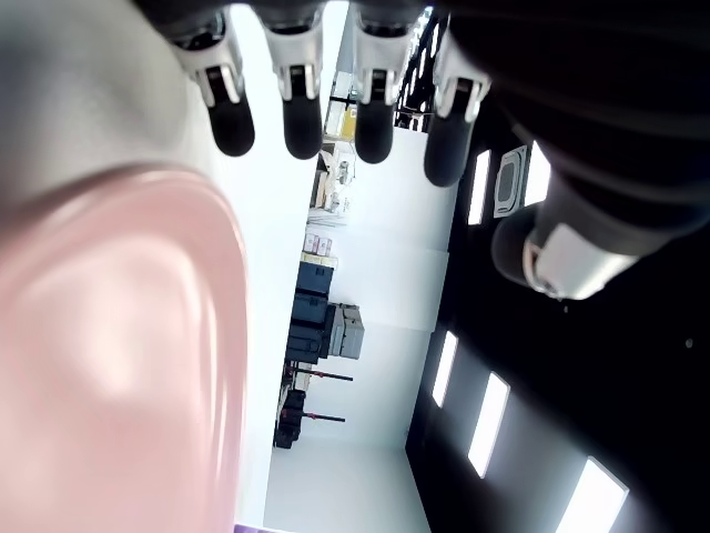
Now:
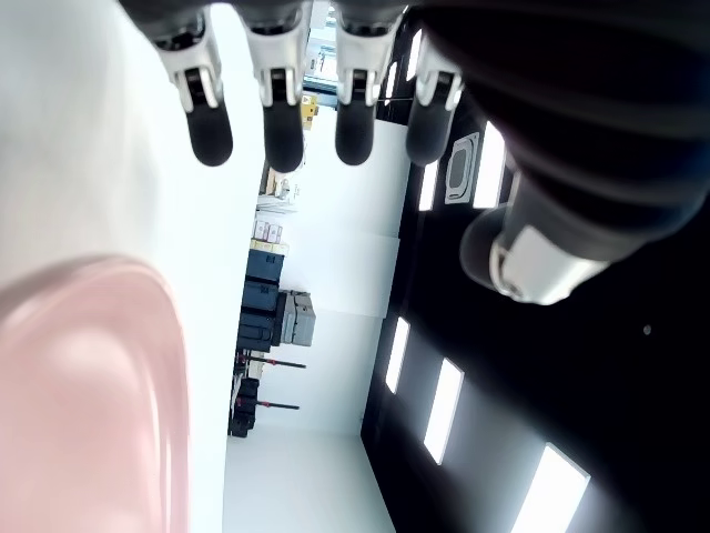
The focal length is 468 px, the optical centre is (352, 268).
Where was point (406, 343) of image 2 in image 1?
[454, 357]
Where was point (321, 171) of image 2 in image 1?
[371, 184]
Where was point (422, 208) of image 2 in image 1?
[471, 222]
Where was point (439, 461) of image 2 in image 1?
[483, 474]
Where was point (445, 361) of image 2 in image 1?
[492, 375]
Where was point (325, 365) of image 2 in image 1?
[372, 378]
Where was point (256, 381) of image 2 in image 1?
[303, 393]
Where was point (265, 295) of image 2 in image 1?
[314, 308]
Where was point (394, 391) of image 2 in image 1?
[440, 405]
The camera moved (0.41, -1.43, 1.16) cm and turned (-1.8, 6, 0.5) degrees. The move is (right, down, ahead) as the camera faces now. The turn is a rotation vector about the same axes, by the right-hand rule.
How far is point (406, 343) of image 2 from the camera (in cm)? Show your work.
Match in image 1: (454, 357)
Lens distortion: small
Without the rotation = (454, 357) rotated by (1.8, -6, -0.5) degrees = (404, 340)
Disparity in y = 340 - 343 = -3 px, too small to triangulate
Depth by eye ≈ 431.9 cm
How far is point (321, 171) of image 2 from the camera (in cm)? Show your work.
Match in image 1: (371, 184)
Lens distortion: small
Without the rotation = (371, 184) rotated by (1.8, -6, -0.5) degrees = (321, 169)
Disparity in y = 169 - 171 = -2 px, too small to triangulate
Depth by eye ≈ 408.5 cm
